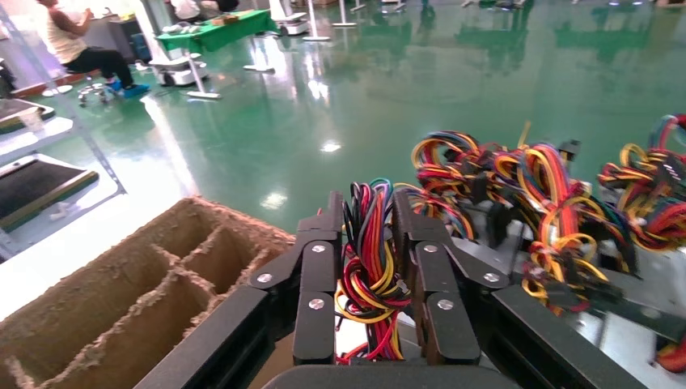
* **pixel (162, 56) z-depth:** 4.37 m.
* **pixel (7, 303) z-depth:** 0.82 m.
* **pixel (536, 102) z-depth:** 2.94 m.
